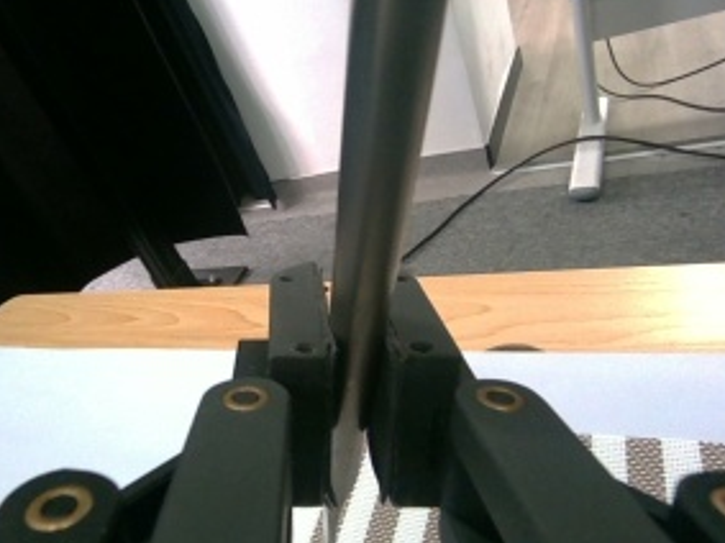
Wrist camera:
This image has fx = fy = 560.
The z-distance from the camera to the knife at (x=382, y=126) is 0.06 meters.
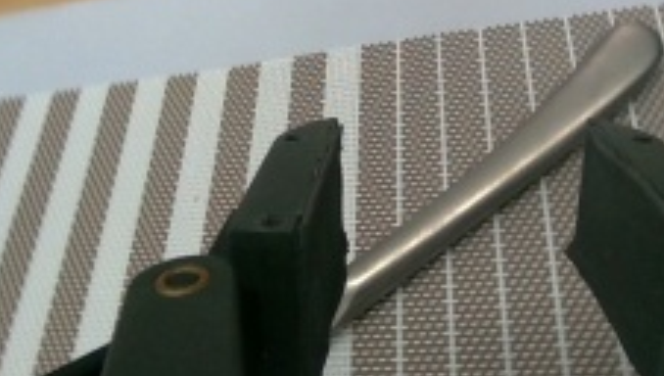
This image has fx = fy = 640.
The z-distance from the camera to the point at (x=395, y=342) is 0.16 meters.
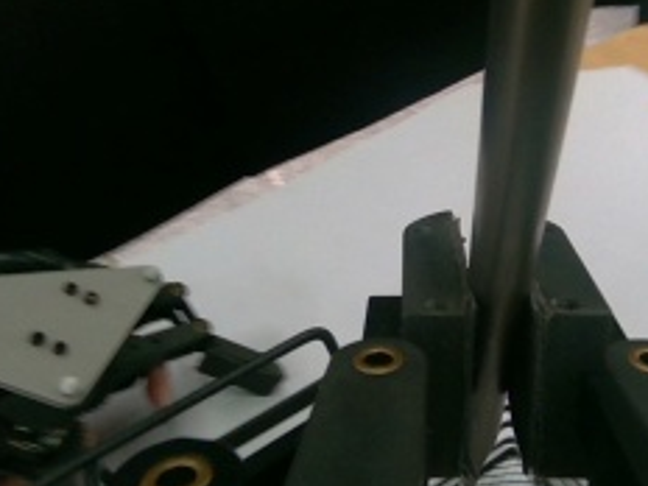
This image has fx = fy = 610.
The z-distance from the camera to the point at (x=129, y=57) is 1.06 meters.
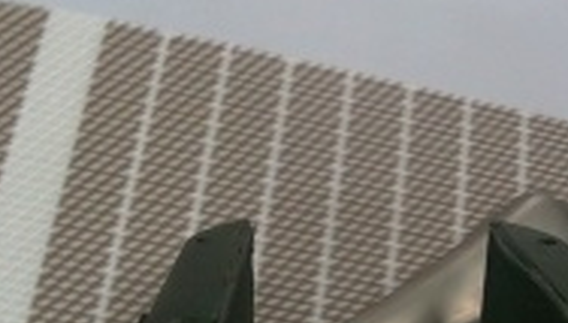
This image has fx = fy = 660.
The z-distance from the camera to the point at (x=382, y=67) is 0.14 meters.
